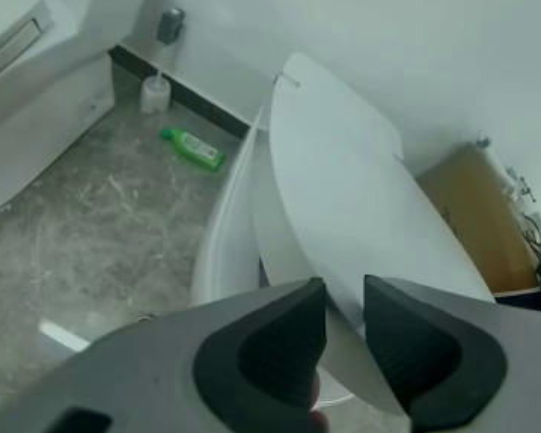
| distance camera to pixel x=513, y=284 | 378 mm |
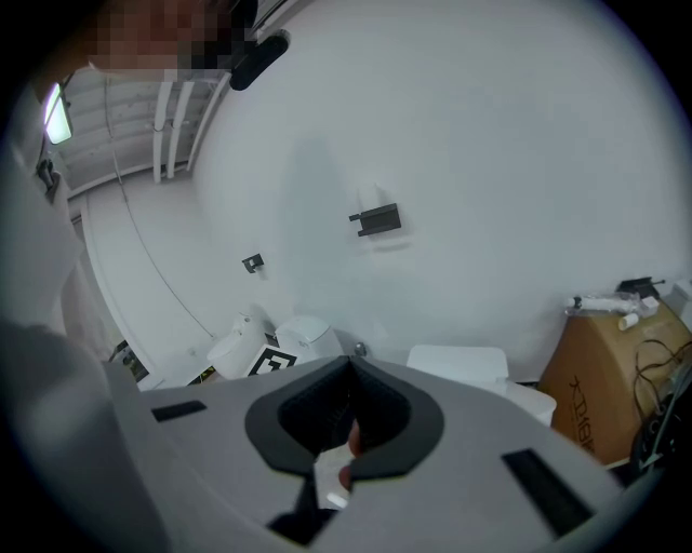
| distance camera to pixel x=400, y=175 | 524 mm |
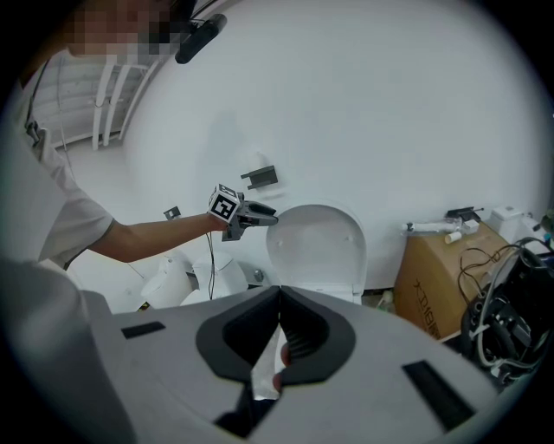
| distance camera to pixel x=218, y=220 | 338 mm |
